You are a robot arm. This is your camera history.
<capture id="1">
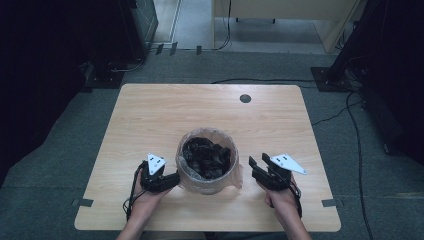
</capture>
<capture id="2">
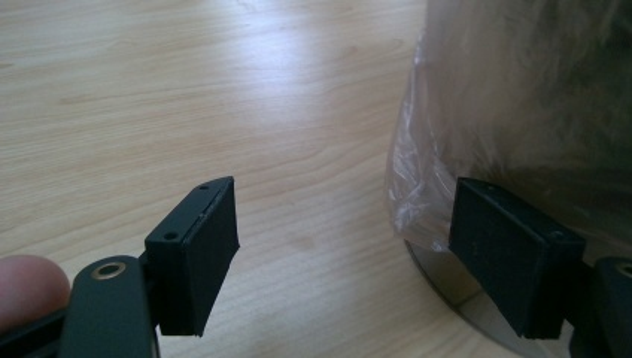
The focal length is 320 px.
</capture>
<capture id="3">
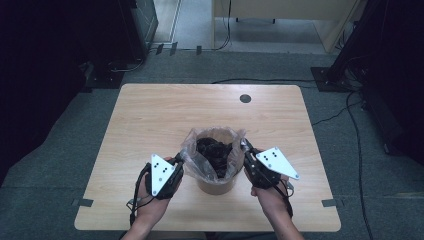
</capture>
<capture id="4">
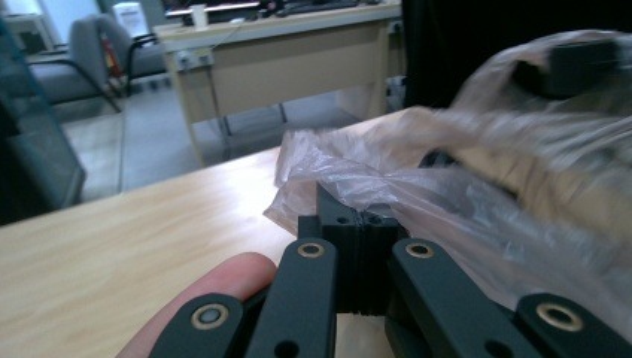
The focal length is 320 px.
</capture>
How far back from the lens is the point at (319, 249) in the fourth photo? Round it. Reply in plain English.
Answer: The depth of the point at (319, 249) in the fourth photo is 0.07 m.
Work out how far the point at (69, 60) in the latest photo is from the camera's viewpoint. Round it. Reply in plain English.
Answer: The point at (69, 60) in the latest photo appears at a camera distance of 2.76 m.
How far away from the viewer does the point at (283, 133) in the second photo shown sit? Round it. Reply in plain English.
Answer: Along the camera's viewing axis, the point at (283, 133) in the second photo shown is 0.20 m out.
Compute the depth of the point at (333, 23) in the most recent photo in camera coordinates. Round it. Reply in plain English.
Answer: The point at (333, 23) in the most recent photo lies at roughly 1.68 m from the camera.
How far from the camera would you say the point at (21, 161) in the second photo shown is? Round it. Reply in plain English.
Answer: The distance from the camera to the point at (21, 161) in the second photo shown comes out to 0.18 m.
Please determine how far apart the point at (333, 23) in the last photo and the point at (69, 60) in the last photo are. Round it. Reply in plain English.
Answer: Straight-line distance, the point at (333, 23) in the last photo to the point at (69, 60) in the last photo: 2.48 m.
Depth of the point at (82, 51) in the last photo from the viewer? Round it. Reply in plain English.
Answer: The estimated depth of the point at (82, 51) in the last photo from the camera is 2.91 m.
